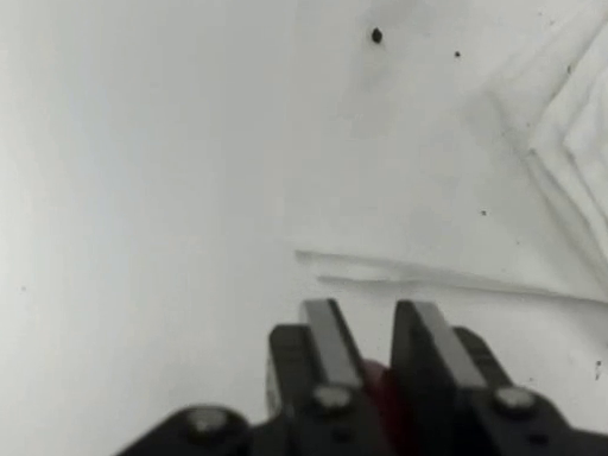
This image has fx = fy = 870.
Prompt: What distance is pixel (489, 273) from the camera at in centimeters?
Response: 29.5

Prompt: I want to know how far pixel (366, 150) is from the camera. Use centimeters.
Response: 29.1

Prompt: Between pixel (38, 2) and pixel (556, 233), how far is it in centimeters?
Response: 19.7

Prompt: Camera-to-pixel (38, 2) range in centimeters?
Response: 30.8

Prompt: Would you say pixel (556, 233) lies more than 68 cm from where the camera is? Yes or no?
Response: No

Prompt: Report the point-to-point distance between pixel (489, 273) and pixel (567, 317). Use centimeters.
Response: 4.2

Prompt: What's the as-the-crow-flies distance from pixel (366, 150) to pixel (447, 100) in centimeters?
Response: 3.3

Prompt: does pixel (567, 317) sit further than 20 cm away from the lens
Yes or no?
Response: Yes

